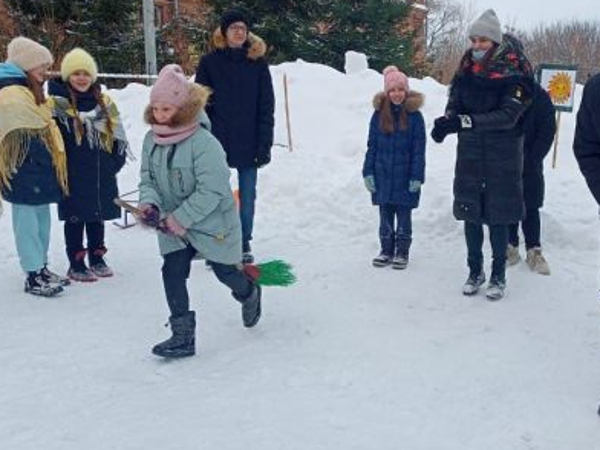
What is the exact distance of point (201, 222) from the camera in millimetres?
4134

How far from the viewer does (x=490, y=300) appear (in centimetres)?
500

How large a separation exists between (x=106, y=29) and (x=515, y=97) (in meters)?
12.6

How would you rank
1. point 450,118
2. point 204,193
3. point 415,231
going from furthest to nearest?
point 415,231, point 450,118, point 204,193

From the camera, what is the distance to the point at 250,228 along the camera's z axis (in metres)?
6.01

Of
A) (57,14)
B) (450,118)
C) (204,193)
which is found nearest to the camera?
(204,193)

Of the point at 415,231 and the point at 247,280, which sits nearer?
the point at 247,280

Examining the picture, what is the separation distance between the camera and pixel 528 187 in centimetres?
565

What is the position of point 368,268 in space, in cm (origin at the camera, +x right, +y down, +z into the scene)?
(59, 38, 592)

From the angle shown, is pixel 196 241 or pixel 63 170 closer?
pixel 196 241

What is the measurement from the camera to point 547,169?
8.10 meters

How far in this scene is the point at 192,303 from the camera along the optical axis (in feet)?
16.9

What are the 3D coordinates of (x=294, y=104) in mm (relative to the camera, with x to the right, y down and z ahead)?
(-61, -1956, 11395)

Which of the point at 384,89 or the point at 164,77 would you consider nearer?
the point at 164,77

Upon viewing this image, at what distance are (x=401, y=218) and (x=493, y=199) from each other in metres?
1.22

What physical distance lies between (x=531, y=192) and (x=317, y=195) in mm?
2891

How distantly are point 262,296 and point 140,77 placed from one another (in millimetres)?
10418

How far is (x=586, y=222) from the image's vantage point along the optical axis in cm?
640

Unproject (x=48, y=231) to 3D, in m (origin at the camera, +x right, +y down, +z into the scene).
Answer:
(-1.90, 0.06, 5.57)

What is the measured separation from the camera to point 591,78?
3.20 meters

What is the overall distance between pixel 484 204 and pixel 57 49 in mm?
12197

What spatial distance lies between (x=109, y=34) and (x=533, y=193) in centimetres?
1239

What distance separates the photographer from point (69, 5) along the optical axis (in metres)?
15.4
